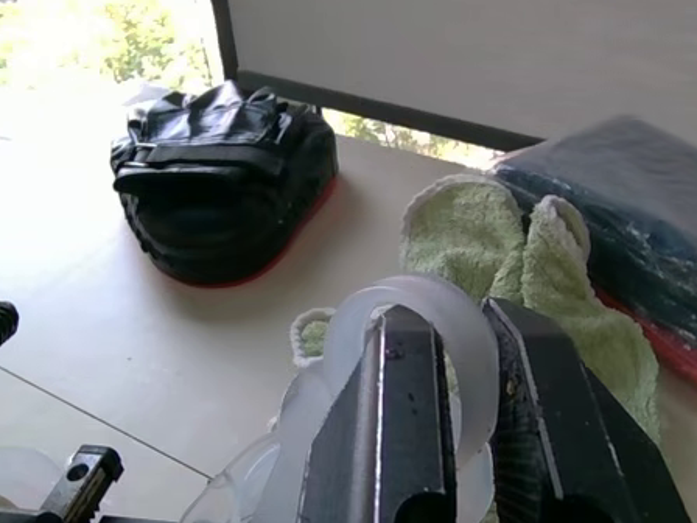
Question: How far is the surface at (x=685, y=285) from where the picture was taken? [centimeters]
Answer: 37.2 centimeters

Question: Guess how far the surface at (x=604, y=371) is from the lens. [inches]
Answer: 14.0 inches

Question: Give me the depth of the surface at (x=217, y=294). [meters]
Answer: 0.479 meters

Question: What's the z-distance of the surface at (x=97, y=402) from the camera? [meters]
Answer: 0.401 meters

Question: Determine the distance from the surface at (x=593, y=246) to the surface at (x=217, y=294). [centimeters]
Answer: 28.6 centimeters

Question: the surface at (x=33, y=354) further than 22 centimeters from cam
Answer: yes

